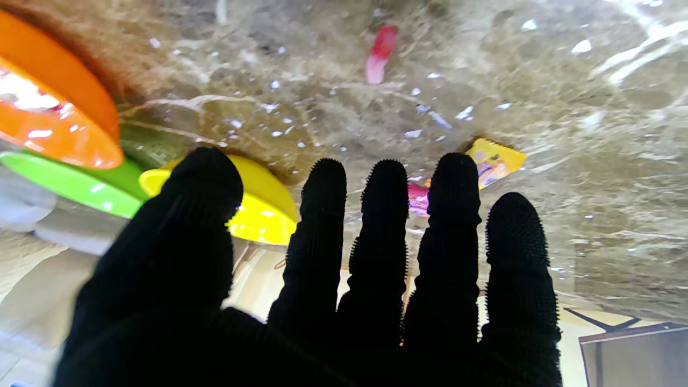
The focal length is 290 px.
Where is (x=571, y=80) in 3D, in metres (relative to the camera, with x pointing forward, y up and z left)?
(0.135, 0.055, -0.104)

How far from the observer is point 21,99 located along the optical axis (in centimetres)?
21.2

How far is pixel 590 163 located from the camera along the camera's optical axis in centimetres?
17.8

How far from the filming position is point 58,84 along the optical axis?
0.165 meters

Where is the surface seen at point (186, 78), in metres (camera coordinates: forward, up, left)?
(0.193, 0.079, 0.107)

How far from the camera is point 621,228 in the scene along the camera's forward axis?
0.235 metres

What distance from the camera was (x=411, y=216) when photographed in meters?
0.309

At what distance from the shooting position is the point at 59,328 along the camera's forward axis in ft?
1.855

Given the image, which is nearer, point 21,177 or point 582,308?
point 582,308

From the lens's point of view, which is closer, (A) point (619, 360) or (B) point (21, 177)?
(A) point (619, 360)

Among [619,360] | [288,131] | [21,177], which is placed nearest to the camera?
[288,131]

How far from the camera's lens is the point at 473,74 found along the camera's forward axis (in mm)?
144

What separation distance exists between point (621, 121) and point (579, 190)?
0.070 meters

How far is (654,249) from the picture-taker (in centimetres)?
25.1

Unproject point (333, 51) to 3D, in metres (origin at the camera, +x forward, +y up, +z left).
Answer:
(0.150, 0.075, 0.007)

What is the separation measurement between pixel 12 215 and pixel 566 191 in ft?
3.698

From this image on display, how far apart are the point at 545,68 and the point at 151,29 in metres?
0.206

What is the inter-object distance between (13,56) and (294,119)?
0.154 metres

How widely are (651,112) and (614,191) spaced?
0.076m

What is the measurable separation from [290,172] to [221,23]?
0.468ft

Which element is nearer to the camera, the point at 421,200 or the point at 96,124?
the point at 96,124

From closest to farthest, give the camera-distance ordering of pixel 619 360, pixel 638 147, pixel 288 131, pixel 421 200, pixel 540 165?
pixel 638 147, pixel 540 165, pixel 288 131, pixel 421 200, pixel 619 360

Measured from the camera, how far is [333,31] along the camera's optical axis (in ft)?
0.461
